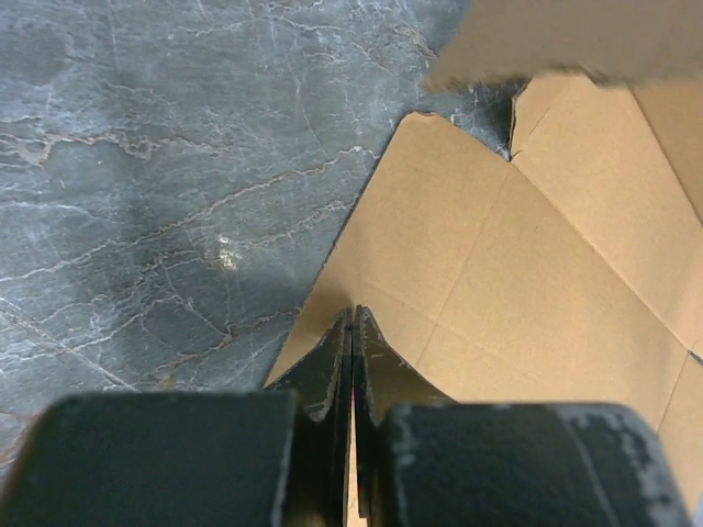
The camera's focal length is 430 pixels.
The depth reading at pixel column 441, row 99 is 0.16 metres.
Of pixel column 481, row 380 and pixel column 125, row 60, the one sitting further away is pixel column 481, row 380.
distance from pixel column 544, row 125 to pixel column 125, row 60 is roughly 0.17 metres
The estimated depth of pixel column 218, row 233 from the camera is 0.13 metres.
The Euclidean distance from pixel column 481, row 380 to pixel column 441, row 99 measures 0.12 metres.
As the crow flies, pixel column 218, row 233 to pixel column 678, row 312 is 0.30 metres.
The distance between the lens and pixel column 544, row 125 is 0.19 metres.
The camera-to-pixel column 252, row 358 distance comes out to 0.14 metres.
